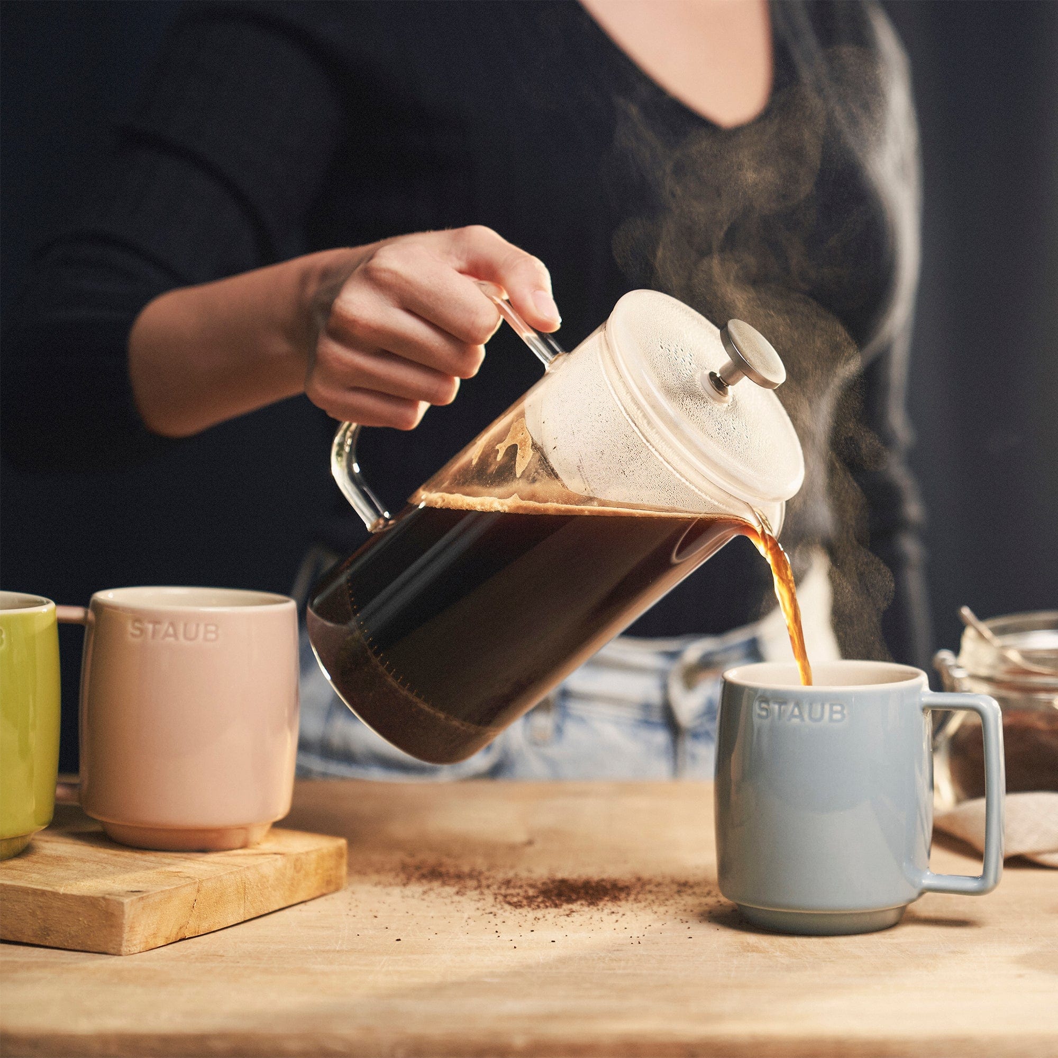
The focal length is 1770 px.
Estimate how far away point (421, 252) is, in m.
0.730
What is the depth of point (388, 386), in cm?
74.9
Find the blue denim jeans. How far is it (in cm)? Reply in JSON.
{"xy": [586, 708], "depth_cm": 103.4}
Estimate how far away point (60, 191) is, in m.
1.221
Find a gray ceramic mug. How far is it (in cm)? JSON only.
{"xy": [839, 794], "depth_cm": 65.5}
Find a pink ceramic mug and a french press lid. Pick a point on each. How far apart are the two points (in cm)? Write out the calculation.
Pink ceramic mug: at (188, 714), depth ≈ 69.4 cm
French press lid: at (705, 395), depth ≈ 65.9 cm
Gap across the image ≈ 23.3 cm
Depth gap = 69.4 - 65.9 = 3.5 cm
Straight-line distance = √(gap across the image² + depth gap²) = √(23.3² + 3.5²) = 23.6 cm
